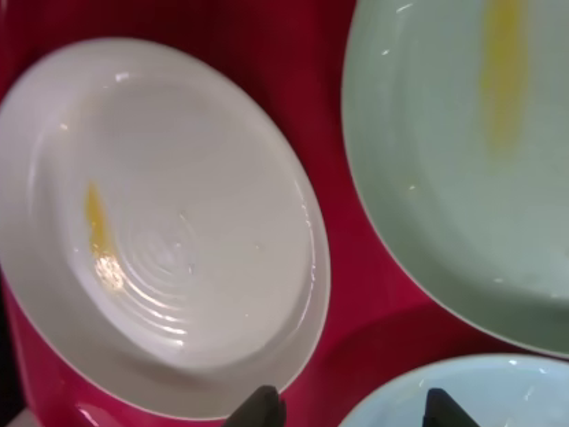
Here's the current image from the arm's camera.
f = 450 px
Should the robot move its gripper left or right to get away from the round shallow glossy cream plate located at <155, 217>?
=> right
Is the end effector positioned to the left of the tray located at <272, 41>? Reply YES or NO.
=> NO.
What vertical direction in the picture is the tray located at <272, 41> from the round shallow glossy cream plate located at <155, 217>, up or down?
=> up
Is advancing the gripper 10 centimeters enough to take its fingertips past the tray located at <272, 41>? Reply YES or NO.
=> NO.
